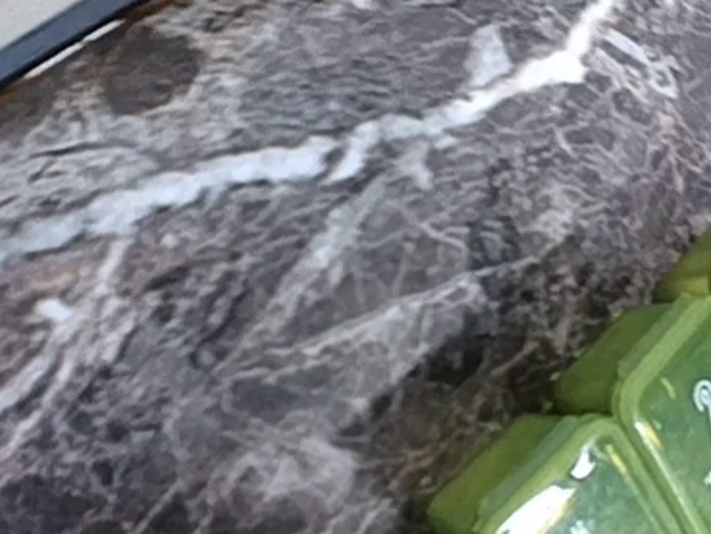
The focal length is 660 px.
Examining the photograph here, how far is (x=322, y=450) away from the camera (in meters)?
0.098

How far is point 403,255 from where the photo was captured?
10.5 cm

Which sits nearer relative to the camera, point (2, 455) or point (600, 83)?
point (2, 455)

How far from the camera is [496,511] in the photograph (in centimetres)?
8.0

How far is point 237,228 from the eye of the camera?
0.098 metres

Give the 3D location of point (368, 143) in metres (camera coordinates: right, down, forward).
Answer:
(0.002, -0.020, 0.105)

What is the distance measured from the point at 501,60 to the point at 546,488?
7.4cm

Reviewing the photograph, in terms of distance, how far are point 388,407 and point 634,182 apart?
0.065m

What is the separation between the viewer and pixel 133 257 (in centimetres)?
9.3

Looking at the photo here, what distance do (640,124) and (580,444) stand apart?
0.071m

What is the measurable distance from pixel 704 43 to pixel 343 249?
0.326ft

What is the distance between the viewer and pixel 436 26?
0.111m

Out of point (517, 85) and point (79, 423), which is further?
point (517, 85)

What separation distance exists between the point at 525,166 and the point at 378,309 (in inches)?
1.46

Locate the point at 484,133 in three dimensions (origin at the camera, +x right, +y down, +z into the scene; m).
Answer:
(0.022, -0.023, 0.111)

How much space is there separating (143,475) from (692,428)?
0.083 m

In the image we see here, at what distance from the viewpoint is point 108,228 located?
0.092 metres

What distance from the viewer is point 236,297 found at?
9.6 cm

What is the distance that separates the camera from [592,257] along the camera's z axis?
115 millimetres

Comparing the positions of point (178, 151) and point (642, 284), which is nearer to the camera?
point (178, 151)

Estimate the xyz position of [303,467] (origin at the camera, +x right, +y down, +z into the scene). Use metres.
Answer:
(-0.008, 0.030, 0.097)
